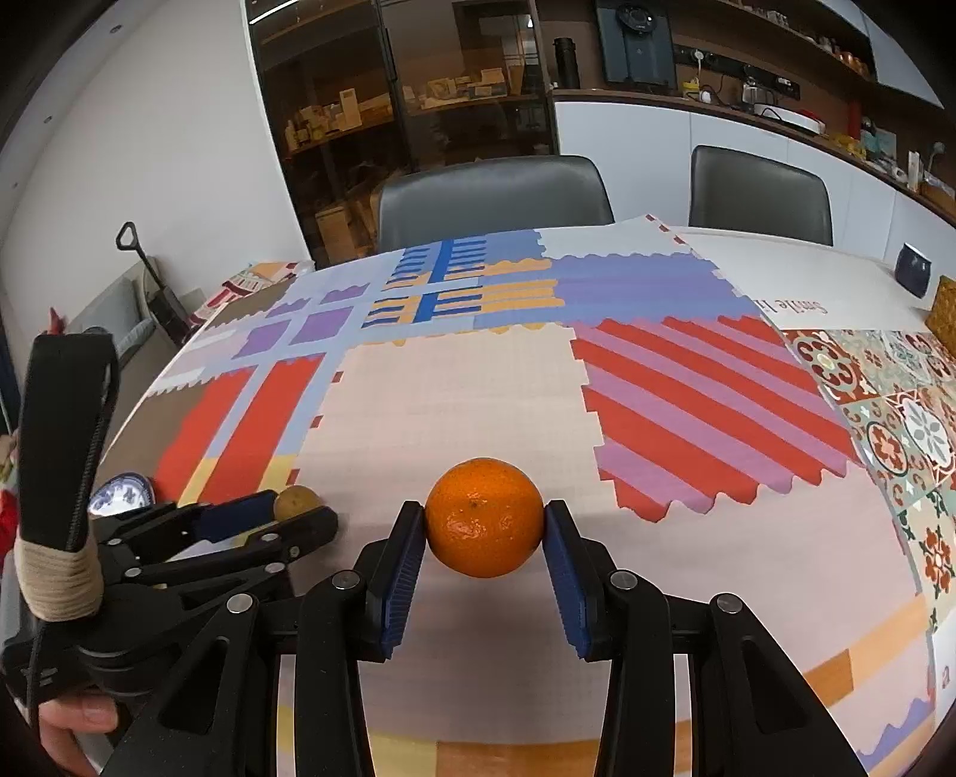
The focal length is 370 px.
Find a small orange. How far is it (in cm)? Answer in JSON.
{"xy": [483, 508], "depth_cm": 10.5}
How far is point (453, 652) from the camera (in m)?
0.128
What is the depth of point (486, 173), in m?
0.482
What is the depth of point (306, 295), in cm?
43.6
